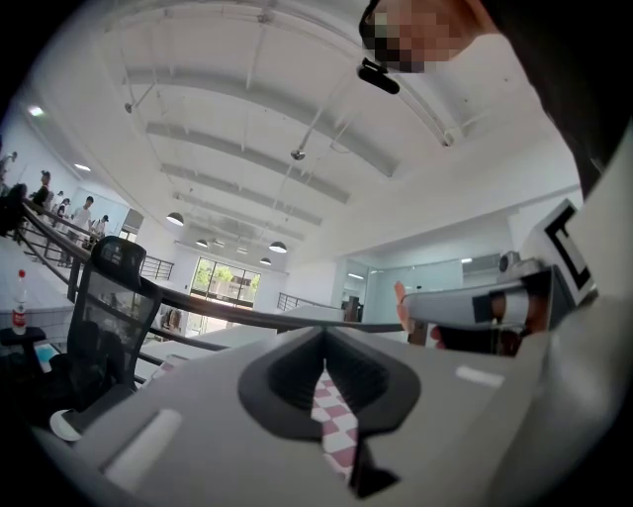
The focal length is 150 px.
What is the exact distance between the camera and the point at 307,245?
5.409 meters

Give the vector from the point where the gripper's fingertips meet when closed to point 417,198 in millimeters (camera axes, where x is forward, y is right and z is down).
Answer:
(1941, 1555, -935)

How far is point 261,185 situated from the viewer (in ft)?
12.197

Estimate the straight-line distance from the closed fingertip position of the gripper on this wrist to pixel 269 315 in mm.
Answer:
752

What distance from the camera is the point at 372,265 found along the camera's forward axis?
4.483 m

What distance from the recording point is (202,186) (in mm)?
3647

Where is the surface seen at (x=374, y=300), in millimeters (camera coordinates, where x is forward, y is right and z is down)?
(4330, 1680, 1441)

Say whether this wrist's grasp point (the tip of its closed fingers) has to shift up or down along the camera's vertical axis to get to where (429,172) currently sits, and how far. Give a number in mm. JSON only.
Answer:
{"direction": "up", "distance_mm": 1357}

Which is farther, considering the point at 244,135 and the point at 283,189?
the point at 283,189

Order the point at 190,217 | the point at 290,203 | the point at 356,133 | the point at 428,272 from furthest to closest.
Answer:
the point at 190,217 → the point at 290,203 → the point at 428,272 → the point at 356,133

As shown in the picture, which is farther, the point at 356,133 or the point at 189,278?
the point at 189,278

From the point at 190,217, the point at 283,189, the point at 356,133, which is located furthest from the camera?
the point at 190,217

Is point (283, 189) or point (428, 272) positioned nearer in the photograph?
point (428, 272)

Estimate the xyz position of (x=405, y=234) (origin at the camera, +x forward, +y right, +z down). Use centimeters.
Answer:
(218.4, 136.0, -31.3)

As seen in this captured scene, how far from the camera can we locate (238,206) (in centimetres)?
460.1

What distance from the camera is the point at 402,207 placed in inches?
90.99

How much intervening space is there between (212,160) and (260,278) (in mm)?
4511

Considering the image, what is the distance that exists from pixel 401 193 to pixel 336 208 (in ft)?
6.814

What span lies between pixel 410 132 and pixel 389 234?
1713mm

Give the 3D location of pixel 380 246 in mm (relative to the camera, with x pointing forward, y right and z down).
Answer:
(2680, 1135, -145)

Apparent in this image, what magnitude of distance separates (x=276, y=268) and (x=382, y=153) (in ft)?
18.441

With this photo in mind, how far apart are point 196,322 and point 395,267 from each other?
7.957 meters

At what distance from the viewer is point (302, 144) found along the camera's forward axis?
1730 mm

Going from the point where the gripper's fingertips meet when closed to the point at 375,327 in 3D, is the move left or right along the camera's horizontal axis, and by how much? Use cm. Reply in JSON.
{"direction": "right", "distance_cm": 41.8}

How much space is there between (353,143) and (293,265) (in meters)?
4.795

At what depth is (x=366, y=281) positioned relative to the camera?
14.569ft

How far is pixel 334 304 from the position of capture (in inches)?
146.96
